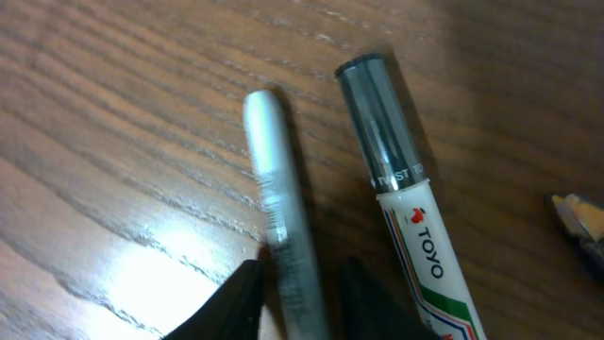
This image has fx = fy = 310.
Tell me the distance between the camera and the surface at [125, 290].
Approx. 10.4 cm.
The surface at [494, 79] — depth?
Approx. 9.6 cm.
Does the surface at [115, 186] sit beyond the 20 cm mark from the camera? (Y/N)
N.
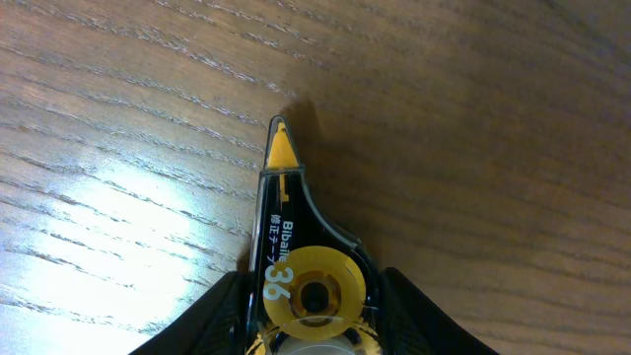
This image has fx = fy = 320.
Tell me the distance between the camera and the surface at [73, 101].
Approx. 8.7 cm.
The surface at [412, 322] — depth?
Approx. 6.8 cm.
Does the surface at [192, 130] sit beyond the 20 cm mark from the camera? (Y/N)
N.
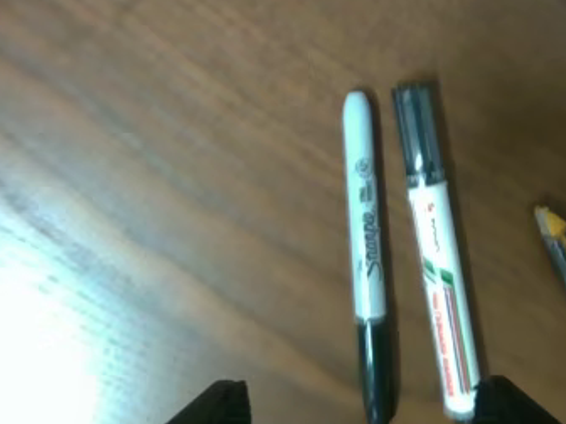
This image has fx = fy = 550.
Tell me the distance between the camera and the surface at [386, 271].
Approx. 21.9 cm.
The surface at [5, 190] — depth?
Approx. 21.6 cm.
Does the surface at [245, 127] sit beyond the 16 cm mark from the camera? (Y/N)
Y.
